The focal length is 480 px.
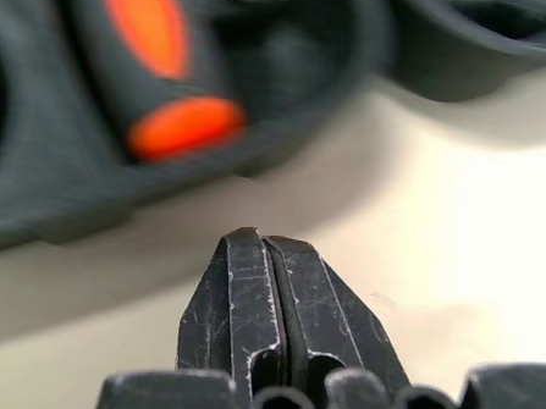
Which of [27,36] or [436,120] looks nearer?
[27,36]

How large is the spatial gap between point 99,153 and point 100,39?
0.089 ft

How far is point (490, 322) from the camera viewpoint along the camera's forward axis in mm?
114

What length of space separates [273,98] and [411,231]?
0.046m

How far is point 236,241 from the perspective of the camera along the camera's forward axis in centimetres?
8.8

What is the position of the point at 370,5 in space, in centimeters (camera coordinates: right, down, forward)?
(2.2, -4.5, 11.5)

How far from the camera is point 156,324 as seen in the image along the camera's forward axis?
100 mm

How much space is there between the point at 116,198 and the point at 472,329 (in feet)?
0.276

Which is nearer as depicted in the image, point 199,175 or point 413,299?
point 199,175

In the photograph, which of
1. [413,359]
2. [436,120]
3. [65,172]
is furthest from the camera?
[436,120]

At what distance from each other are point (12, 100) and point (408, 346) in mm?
99

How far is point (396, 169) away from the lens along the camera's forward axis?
0.126 metres

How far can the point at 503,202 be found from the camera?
0.417 feet

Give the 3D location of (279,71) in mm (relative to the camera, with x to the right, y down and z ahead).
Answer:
(1, -31, 117)

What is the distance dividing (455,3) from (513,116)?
3.4 cm

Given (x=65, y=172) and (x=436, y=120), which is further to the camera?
(x=436, y=120)

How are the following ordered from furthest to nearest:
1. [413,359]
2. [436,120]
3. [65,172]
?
[436,120], [413,359], [65,172]

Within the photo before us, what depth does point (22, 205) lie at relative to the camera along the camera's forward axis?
8.3 cm

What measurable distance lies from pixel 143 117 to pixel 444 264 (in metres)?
0.077

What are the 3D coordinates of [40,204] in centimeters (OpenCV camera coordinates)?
(-4.1, 0.0, 8.3)

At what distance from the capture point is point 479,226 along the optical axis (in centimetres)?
12.3

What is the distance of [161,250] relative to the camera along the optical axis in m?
0.106

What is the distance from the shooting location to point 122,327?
0.322 feet
